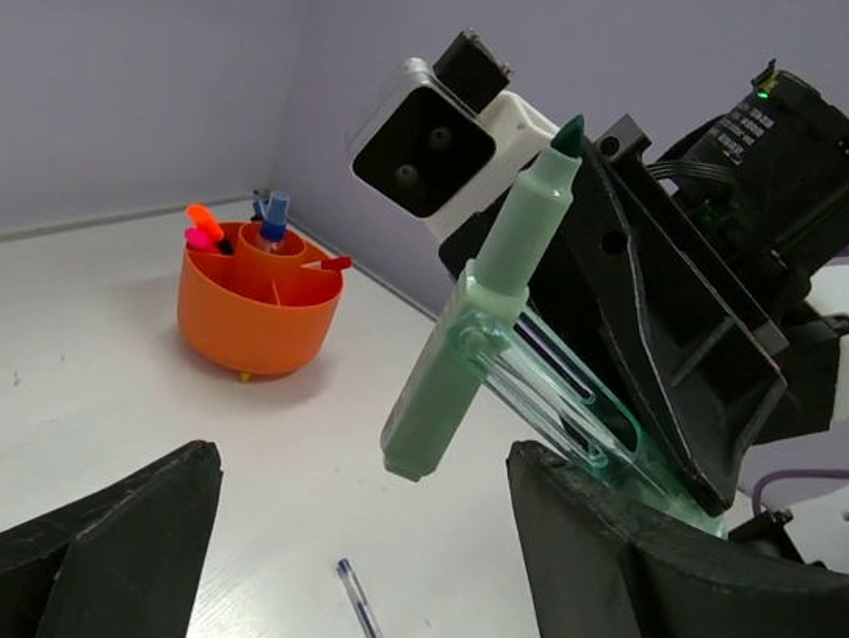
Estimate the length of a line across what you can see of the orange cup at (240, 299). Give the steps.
True span ~ 13.8 cm
Edges: (180, 287), (332, 318)
Span in the image = sqrt((332 - 180)**2 + (318 - 287)**2) = 155 px
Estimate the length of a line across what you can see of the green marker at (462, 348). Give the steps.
True span ~ 8.1 cm
Edges: (398, 473), (582, 119)
Span in the image = sqrt((582 - 398)**2 + (473 - 119)**2) = 399 px
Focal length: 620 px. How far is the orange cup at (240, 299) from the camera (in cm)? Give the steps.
Distance = focal length * true span / span in the image = 620 * 13.8 / 155 = 55.2 cm
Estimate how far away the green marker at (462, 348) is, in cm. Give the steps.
Distance = focal length * true span / span in the image = 620 * 8.1 / 399 = 12.6 cm
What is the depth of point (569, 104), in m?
0.674
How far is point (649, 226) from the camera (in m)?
0.187
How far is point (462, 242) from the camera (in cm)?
21.2
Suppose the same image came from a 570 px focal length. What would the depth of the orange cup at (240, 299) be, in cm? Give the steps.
Distance = focal length * true span / span in the image = 570 * 13.8 / 155 = 50.7 cm
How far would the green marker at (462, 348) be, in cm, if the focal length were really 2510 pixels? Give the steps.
Distance = focal length * true span / span in the image = 2510 * 8.1 / 399 = 51.0 cm
